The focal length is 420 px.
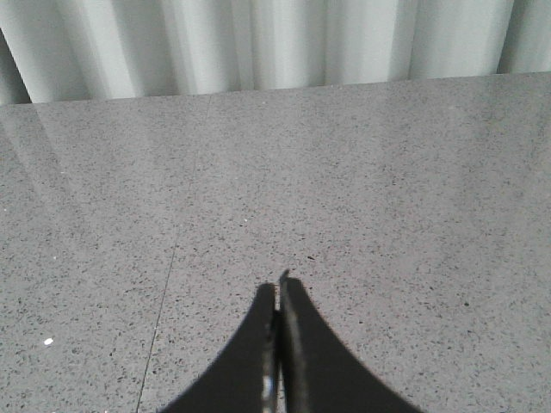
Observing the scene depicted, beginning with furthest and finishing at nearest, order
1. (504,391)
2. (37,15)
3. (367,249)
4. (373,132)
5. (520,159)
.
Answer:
1. (37,15)
2. (373,132)
3. (520,159)
4. (367,249)
5. (504,391)

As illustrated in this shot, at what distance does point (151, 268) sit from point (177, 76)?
0.386 m

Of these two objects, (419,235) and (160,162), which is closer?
(419,235)

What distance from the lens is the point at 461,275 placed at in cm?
35.1

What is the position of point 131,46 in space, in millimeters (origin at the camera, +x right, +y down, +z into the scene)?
(-198, -211, 599)

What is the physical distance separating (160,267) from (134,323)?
2.26 inches

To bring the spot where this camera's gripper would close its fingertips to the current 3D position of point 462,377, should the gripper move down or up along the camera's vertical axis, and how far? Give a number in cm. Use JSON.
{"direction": "down", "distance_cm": 8.8}

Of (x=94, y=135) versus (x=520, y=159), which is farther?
(x=94, y=135)

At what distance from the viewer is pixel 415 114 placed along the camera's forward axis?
572mm

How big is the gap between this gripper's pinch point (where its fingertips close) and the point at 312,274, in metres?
0.247

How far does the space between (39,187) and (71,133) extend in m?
0.120

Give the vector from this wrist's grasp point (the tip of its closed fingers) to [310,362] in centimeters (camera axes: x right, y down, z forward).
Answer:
(0.4, -0.3, -4.2)

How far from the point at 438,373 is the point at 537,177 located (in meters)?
0.273

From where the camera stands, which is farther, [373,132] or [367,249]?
[373,132]

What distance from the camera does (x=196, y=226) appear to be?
414 millimetres

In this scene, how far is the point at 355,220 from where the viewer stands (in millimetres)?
410

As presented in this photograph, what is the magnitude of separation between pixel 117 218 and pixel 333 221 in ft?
0.711

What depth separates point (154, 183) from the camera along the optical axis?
47.5 centimetres

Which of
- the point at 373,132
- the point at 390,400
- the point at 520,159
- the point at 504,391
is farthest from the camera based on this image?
the point at 373,132

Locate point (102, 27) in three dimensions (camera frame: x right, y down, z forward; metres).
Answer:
(-0.234, -0.232, 0.589)

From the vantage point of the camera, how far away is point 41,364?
0.306 m

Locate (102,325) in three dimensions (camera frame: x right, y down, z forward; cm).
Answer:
(-13.1, 10.0, 32.9)

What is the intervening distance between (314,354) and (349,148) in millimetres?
451

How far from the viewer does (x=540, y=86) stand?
2.036 feet

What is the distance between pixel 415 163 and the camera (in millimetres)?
481

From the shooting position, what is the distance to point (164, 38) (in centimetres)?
62.9

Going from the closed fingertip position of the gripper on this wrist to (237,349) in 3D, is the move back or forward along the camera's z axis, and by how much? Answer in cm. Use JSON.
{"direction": "back", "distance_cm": 3.7}
